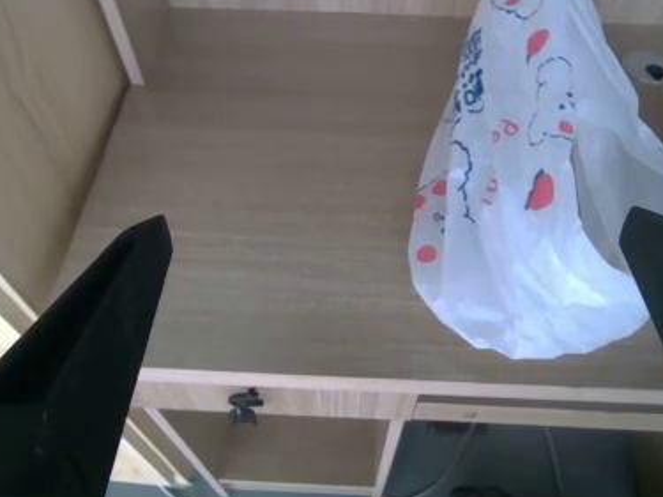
Along the camera's optical axis, how much farther is the surface at (151,439) than the surface at (623,324)?
Answer: 42.5 cm
Along the camera's optical axis, how much farther is the surface at (151,434) than the surface at (494,45)?
Answer: 33.7 cm
Along the camera's optical axis, how much farther is the surface at (651,48) than the surface at (175,197)?
Answer: 13.1 cm
How far away from the viewer does the surface at (145,271) sit?
Answer: 11.8 cm
For the log: distance between the surface at (494,45) and the surface at (145,271)?
Answer: 43.0 cm
